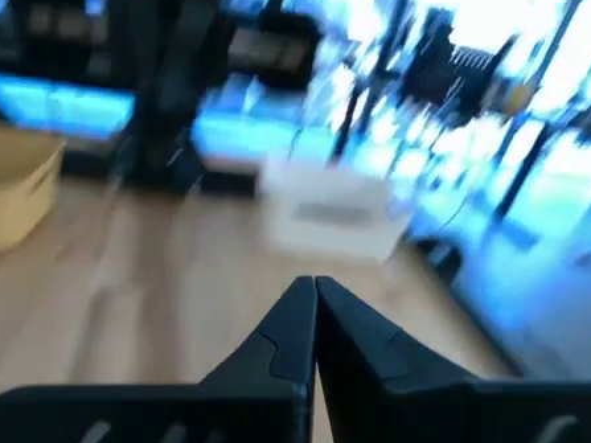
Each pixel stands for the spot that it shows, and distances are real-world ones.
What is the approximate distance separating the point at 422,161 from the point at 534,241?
105.0 centimetres

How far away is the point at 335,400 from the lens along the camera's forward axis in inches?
3.26

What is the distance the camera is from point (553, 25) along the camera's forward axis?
321.7cm

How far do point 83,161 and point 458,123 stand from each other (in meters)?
3.35

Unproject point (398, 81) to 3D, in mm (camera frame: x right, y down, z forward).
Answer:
(561, -767, 2356)

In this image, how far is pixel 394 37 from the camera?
3.39 metres

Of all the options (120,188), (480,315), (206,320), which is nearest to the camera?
(206,320)

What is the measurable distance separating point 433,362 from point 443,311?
19.06 inches

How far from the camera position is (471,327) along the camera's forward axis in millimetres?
502

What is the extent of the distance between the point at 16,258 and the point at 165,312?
162 mm

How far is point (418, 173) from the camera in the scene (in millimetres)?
3562

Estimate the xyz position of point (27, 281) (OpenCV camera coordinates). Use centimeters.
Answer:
(-25.1, 5.6, 38.7)

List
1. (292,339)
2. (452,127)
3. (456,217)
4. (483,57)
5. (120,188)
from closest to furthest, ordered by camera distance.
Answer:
1. (292,339)
2. (120,188)
3. (483,57)
4. (456,217)
5. (452,127)

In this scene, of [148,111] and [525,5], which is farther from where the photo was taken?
[525,5]

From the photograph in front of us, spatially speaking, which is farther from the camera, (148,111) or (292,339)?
(148,111)

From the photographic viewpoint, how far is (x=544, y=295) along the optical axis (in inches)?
94.11

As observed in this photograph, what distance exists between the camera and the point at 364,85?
8.064 feet

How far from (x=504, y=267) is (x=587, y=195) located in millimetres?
2015

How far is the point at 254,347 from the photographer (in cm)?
6.8

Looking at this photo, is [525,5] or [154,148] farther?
[525,5]

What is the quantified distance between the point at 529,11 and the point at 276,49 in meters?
3.65

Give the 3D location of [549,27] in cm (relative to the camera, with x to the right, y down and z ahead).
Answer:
(187.8, -144.2, 321.1)

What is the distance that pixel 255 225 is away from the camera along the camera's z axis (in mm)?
580
